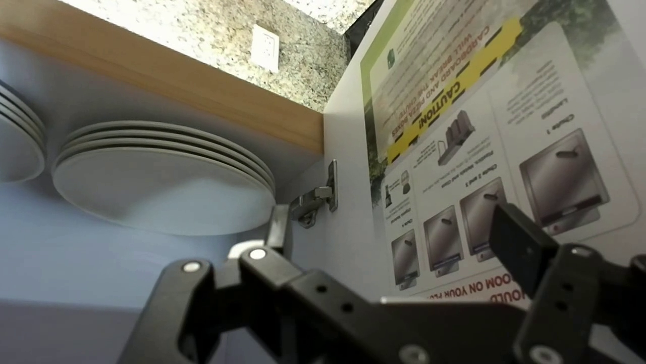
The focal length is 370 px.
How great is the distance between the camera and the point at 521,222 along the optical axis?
0.139 meters

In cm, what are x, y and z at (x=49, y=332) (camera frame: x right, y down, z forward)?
(-36.9, 20.0, 49.5)

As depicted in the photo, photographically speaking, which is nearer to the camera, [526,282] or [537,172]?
[526,282]

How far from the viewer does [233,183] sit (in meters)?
0.449

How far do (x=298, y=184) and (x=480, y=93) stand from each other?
0.322 m

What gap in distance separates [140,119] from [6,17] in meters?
0.132

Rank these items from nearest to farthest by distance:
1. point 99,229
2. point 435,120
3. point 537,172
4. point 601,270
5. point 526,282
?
point 601,270 → point 526,282 → point 537,172 → point 435,120 → point 99,229

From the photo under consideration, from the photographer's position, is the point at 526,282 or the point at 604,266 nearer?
the point at 604,266

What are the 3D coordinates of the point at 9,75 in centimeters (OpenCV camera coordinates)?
(-29.1, -9.9, 34.2)

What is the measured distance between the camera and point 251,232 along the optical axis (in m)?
0.616

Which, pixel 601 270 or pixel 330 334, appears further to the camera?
pixel 601 270

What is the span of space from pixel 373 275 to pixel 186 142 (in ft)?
0.787

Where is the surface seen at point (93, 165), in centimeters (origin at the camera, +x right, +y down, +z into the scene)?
(-25.0, -1.9, 39.9)

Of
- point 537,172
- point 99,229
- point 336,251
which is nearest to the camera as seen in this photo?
point 537,172

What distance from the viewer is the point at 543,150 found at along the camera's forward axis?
0.646 ft

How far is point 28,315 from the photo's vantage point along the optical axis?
0.486 m

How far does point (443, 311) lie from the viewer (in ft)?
0.304

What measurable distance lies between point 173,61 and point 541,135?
0.363 metres

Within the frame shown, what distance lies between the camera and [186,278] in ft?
0.330

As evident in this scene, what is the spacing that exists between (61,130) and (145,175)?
0.099 m

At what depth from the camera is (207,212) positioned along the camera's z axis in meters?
0.526

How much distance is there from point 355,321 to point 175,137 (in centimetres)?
36.1

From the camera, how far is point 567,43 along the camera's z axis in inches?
7.74
